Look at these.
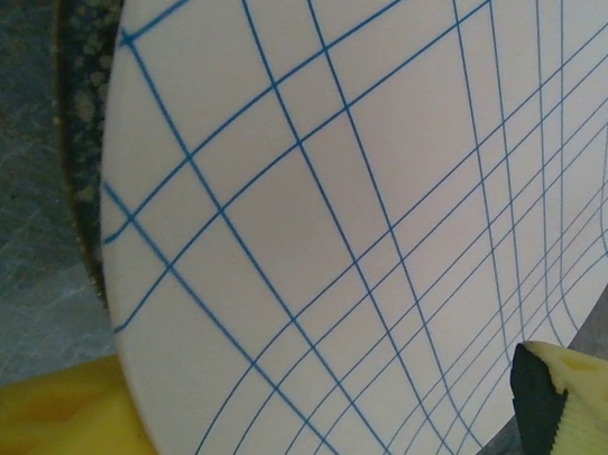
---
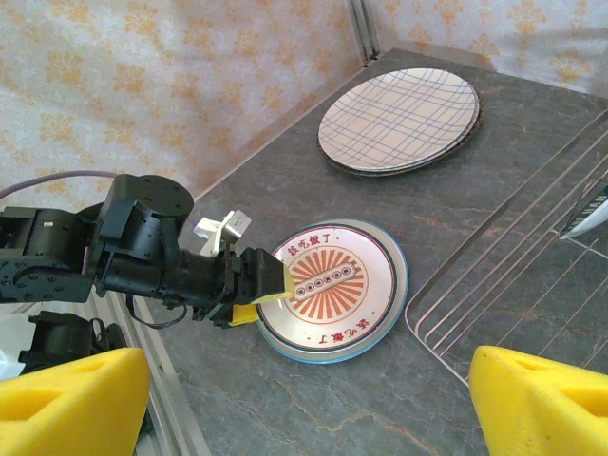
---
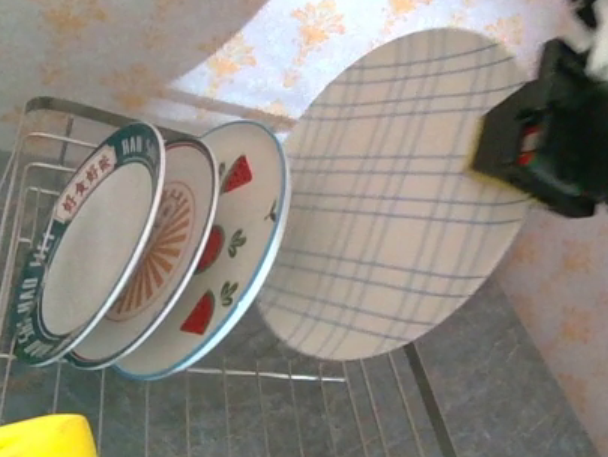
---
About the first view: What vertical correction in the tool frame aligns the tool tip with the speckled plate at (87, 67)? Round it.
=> Up by 6 cm.
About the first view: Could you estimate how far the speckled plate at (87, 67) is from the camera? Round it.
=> About 8 cm.
